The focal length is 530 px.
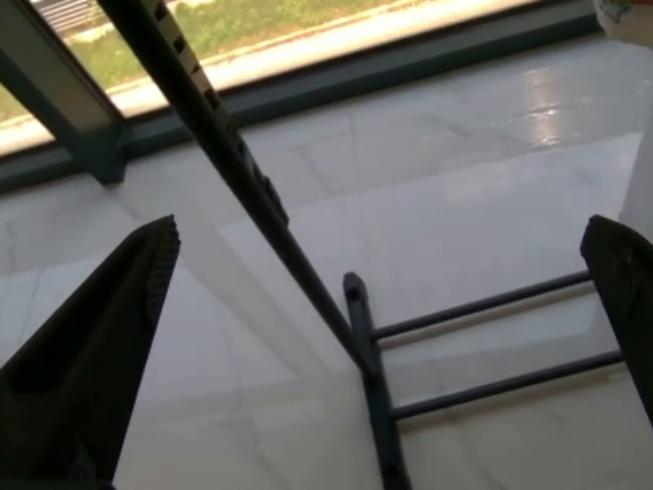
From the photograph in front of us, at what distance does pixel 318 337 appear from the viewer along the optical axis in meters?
0.88

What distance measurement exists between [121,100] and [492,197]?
803mm

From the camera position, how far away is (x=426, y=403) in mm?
786

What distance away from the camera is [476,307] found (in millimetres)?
828

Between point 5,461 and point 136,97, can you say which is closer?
point 5,461

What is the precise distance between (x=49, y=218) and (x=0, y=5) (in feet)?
1.53

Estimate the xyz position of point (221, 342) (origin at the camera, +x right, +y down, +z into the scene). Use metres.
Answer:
(-0.180, 0.169, 0.917)

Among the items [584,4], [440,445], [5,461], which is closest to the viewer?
[5,461]

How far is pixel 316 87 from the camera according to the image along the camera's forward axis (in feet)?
3.52

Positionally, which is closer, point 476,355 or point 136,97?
point 476,355

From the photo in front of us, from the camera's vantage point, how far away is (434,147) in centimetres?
101.6

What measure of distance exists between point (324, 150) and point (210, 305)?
1.267ft

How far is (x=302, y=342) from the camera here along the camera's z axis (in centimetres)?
88.2

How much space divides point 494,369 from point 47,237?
95.4 cm

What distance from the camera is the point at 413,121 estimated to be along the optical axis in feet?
3.48

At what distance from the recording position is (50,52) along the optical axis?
0.95 metres

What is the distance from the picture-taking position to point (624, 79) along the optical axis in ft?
3.24

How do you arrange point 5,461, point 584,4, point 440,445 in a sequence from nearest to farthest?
point 5,461 → point 440,445 → point 584,4

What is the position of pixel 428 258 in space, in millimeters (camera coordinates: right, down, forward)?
(175, 24, 901)

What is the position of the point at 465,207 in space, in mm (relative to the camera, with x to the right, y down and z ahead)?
(248, -67, 933)

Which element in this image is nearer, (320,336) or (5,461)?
(5,461)

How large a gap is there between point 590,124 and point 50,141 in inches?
44.27

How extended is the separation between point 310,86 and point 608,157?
58.0 cm
